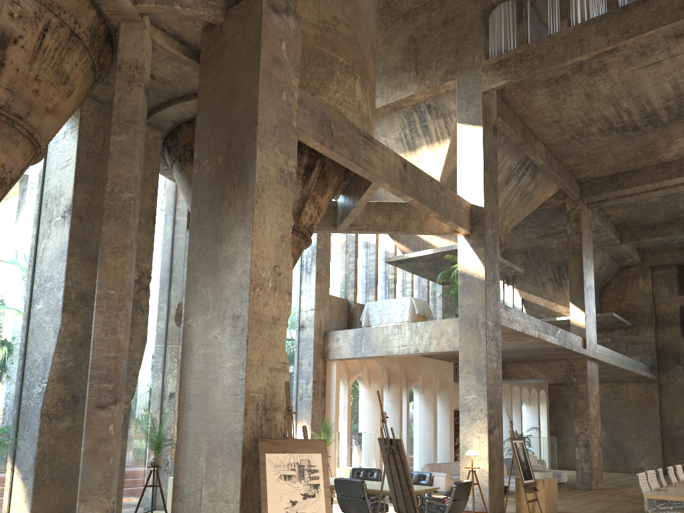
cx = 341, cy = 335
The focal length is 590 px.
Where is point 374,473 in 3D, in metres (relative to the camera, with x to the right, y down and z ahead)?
(0.62, 2.64, 11.25)

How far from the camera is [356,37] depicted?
958 cm

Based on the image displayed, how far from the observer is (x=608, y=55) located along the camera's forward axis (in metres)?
12.1

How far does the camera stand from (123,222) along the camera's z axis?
6.57m

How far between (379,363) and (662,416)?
49.4 ft

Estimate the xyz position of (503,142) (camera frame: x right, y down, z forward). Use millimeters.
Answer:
(4211, -5045, 15322)

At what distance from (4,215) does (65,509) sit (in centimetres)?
1668

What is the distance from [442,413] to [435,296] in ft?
13.0

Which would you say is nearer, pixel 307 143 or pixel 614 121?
pixel 307 143

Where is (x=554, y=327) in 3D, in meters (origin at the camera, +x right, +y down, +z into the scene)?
(5.69, -0.22, 15.70)

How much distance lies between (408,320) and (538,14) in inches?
407

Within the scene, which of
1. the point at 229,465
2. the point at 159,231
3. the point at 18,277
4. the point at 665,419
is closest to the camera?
the point at 229,465

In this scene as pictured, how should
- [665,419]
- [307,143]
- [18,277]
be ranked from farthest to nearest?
[18,277] → [665,419] → [307,143]

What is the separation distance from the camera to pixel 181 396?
21.2ft

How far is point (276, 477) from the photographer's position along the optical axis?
5515 millimetres

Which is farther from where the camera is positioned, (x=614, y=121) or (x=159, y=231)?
(x=159, y=231)

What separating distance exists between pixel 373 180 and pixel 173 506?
6019mm

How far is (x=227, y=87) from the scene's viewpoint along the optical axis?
264 inches

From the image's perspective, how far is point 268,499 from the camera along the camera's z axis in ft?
17.7

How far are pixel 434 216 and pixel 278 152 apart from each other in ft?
17.6

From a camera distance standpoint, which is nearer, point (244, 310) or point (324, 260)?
point (244, 310)

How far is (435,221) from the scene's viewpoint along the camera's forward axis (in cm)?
1221

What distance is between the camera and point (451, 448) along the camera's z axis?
18959 mm
